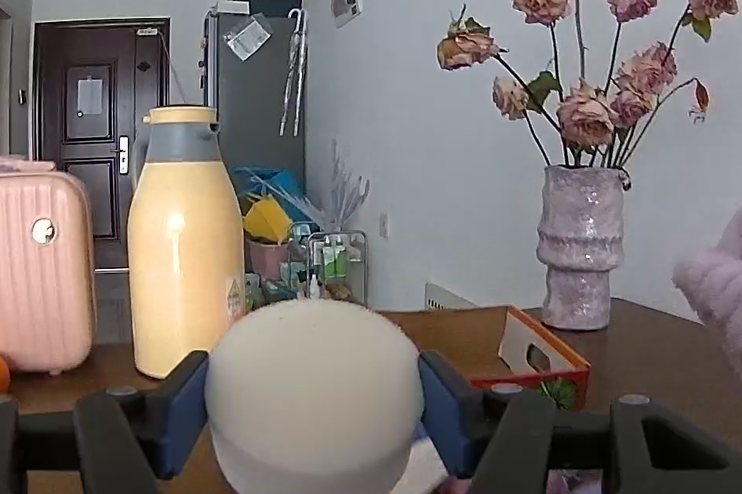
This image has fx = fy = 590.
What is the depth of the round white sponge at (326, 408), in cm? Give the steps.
True size ≈ 4.8 cm
Edge pixels: (209, 421), (422, 398)
Size in pixels = sqrt((422 - 209)^2 + (421 - 398)^2) = 214 px
Distance = focal length * true size / size in pixels = 590 * 4.8 / 214 = 13.2 cm
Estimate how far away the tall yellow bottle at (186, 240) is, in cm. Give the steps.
True size ≈ 13.4 cm
Edge pixels: (128, 243), (242, 239)
Size in pixels = sqrt((242 - 128)^2 + (243 - 239)^2) = 114 px
Distance = focal length * true size / size in pixels = 590 * 13.4 / 114 = 69.4 cm
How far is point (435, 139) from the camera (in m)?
1.78
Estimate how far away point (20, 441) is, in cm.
8.2
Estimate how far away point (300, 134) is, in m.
3.37
